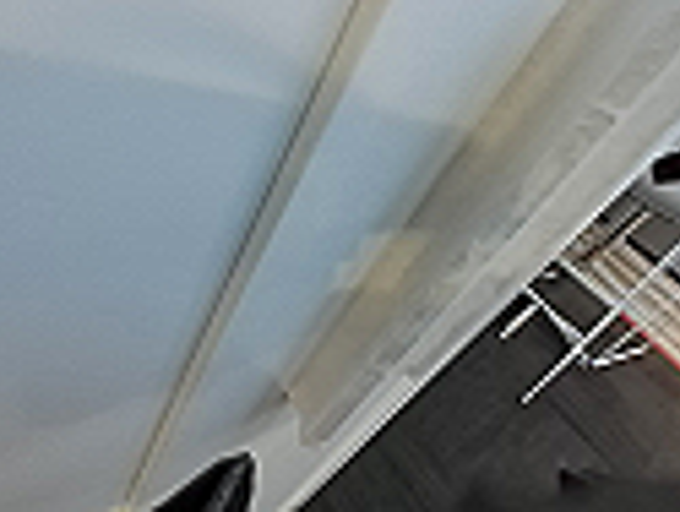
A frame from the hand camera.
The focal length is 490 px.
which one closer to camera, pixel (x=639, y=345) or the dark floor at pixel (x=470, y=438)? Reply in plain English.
The dark floor at pixel (x=470, y=438) is closer to the camera.
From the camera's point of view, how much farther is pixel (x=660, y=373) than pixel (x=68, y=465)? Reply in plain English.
It's 208.7 centimeters deeper.
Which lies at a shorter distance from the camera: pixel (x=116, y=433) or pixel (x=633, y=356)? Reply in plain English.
The closer one is pixel (x=116, y=433).
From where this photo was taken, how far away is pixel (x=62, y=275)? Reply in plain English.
8.8 centimeters.
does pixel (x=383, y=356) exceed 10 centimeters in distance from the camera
yes
